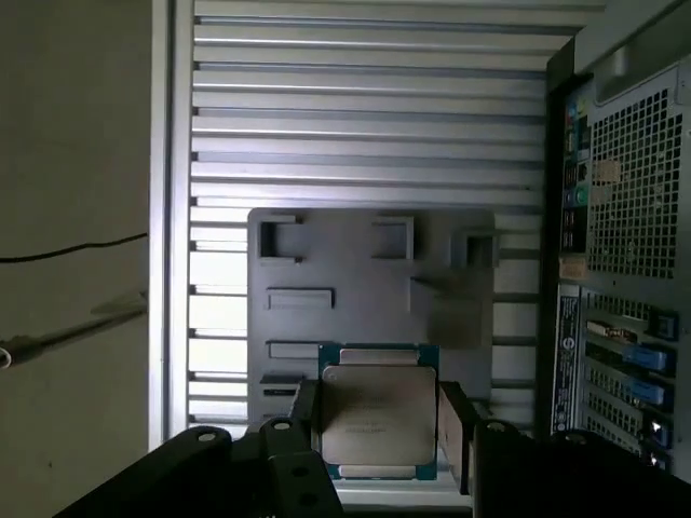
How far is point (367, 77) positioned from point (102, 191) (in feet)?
3.564

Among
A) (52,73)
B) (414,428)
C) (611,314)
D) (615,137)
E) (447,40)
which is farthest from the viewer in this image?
(52,73)

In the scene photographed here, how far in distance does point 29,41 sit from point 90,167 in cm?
38.5

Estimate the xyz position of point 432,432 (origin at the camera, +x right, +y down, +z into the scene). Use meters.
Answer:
(0.032, 0.063, 0.159)

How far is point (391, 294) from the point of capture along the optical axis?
37.8cm

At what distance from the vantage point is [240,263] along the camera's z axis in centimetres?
38.4

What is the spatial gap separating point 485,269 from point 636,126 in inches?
6.12

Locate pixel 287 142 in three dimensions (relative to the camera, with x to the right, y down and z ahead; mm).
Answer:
(-52, -108, 379)

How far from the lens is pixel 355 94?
0.378 metres

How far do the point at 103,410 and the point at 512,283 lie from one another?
50.09 inches

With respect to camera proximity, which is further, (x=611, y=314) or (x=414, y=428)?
(x=611, y=314)

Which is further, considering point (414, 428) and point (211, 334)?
point (211, 334)

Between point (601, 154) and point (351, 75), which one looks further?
point (351, 75)

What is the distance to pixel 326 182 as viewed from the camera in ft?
1.253

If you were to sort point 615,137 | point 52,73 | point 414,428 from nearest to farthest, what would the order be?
point 414,428 → point 615,137 → point 52,73

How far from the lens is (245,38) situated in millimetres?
376

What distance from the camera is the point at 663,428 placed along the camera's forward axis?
245mm

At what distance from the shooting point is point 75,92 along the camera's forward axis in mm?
1186

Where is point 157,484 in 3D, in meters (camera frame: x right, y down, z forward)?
(-0.037, 0.043, 0.082)

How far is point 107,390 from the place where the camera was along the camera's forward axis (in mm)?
1226

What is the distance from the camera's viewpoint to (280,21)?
376mm

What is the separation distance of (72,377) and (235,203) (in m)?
1.154

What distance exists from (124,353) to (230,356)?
3.292ft
